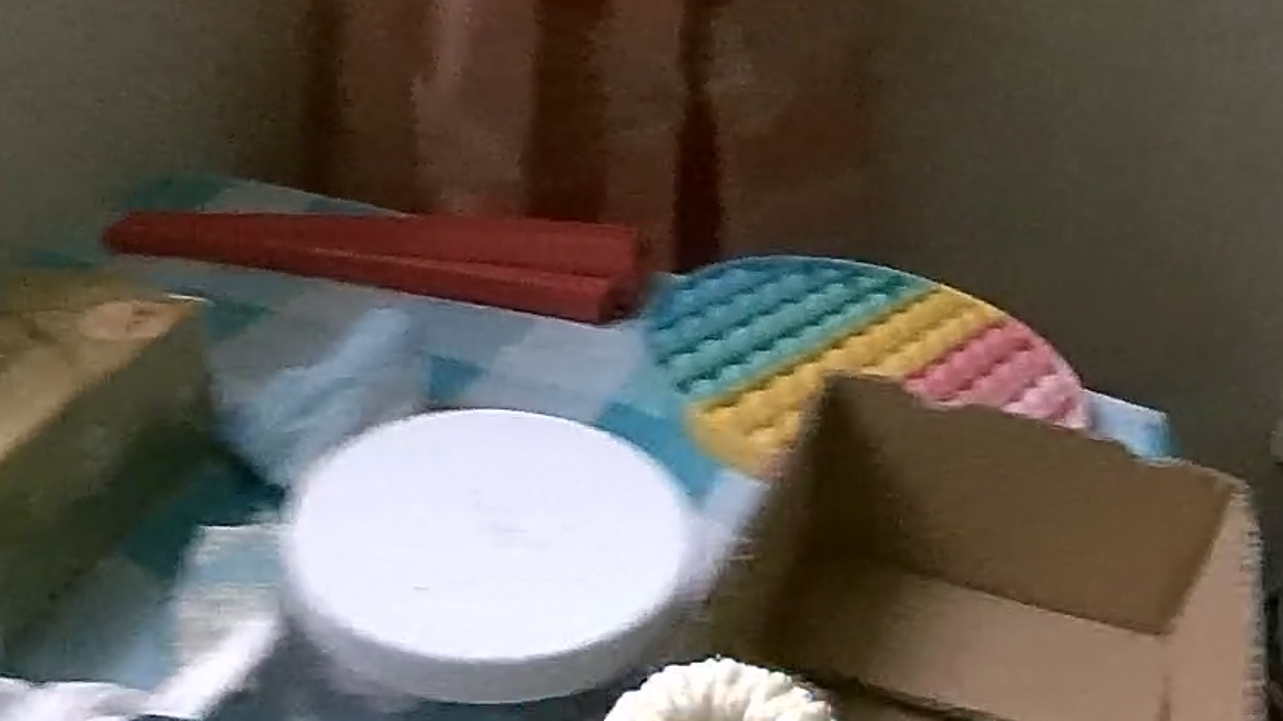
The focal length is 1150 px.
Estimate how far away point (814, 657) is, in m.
0.33
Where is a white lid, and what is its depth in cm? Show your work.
Pixel: (459, 551)
Edges: (284, 556), (687, 556)
Apparent size = 687 - 284 = 403 px
Real size ≈ 9.2 cm
Distance = focal length · real size / apparent size = 1150 · 9.2 / 403 = 26.3 cm
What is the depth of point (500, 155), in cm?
62.0
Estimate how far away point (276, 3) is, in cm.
62.6
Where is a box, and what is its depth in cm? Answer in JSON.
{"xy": [16, 441], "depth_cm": 27.6}
